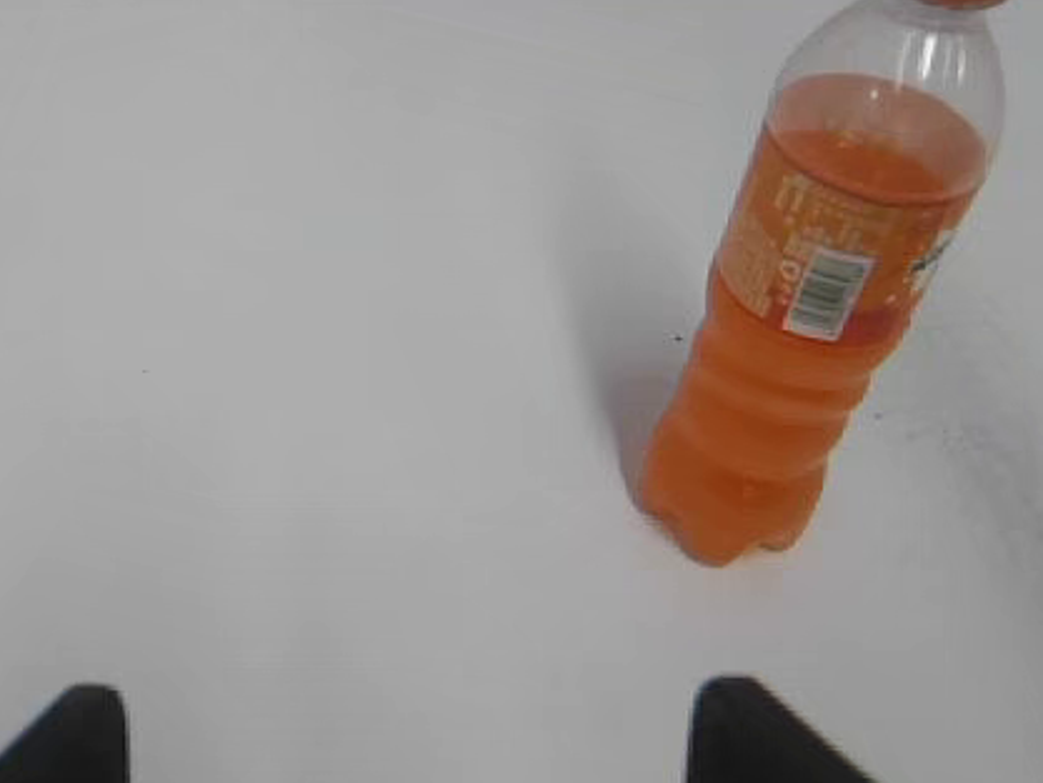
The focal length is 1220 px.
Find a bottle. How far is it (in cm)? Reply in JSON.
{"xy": [874, 148], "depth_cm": 29.0}
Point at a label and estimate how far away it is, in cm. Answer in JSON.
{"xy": [829, 263], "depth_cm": 30.8}
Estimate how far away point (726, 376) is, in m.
0.34
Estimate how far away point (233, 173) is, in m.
0.51
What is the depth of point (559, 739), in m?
0.34
